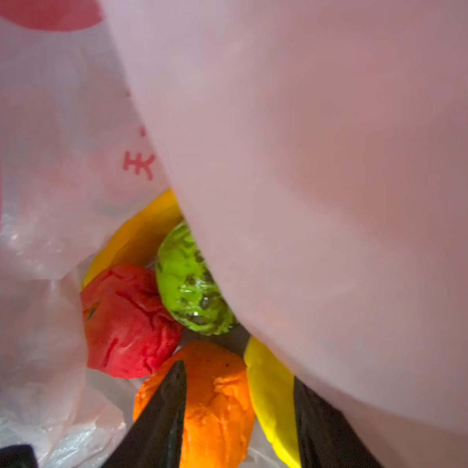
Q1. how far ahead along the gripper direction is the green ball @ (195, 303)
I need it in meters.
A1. Something like 0.044 meters.

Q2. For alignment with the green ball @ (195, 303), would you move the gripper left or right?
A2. I'd say left.

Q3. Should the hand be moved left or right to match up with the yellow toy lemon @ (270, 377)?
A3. It's right for the yellow toy lemon @ (270, 377).

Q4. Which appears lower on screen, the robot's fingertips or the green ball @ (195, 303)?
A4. In the picture, the robot's fingertips appear lower than the green ball @ (195, 303).

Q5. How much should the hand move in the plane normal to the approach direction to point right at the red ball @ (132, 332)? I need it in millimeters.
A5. In gripper coordinates, pointing the fingers straight at the red ball @ (132, 332) calls for a shift of 58 millimeters to the left and 32 millimeters down.

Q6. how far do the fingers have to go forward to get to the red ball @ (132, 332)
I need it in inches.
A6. 2.0 inches or so.

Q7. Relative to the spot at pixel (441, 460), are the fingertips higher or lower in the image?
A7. In the image, the fingertips appear higher than the spot at pixel (441, 460).

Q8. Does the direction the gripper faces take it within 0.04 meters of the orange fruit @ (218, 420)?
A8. No

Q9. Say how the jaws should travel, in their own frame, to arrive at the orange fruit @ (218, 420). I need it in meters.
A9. In the tool frame, the offset from the fingertips to the orange fruit @ (218, 420) is 0.008 meters to the left, 0.059 meters down and 0.019 meters forward.

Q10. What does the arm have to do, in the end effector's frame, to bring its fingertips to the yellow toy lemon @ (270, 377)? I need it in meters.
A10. In the end effector's own frame, reaching the yellow toy lemon @ (270, 377) takes a move of 0.018 meters to the right, 0.029 meters down and 0.020 meters forward.

